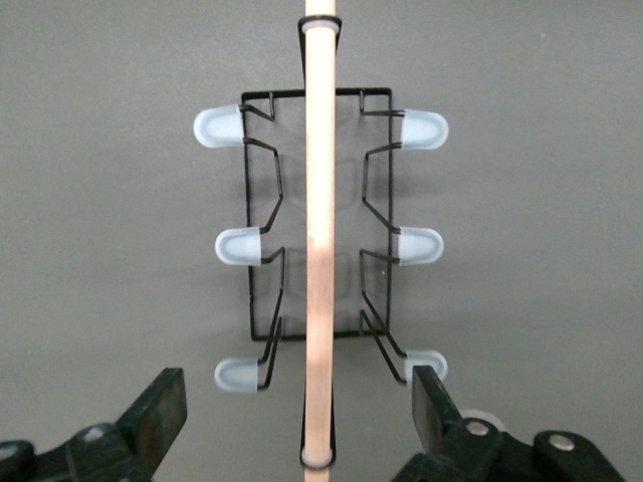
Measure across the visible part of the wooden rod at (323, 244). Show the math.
Actual size ≈ 1.3 cm
Opposite edges: (307, 244), (334, 245)
Size in pixels = √((334 - 307)² + (245 - 244)²) = 27 px
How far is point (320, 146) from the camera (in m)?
0.17
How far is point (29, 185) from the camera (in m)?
0.34
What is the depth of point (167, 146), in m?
0.34
